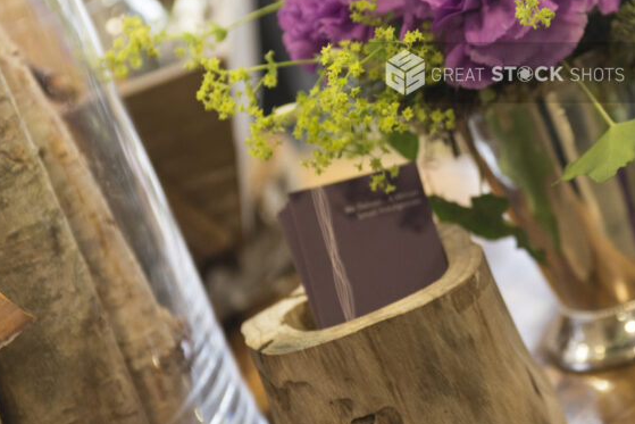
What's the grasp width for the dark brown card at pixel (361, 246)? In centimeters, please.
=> Looks like 4.9 centimetres.
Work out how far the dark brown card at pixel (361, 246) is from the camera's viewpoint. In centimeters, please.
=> Looks like 53.6 centimetres.
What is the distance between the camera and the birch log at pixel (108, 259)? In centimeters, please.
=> Somewhere near 53.2 centimetres.
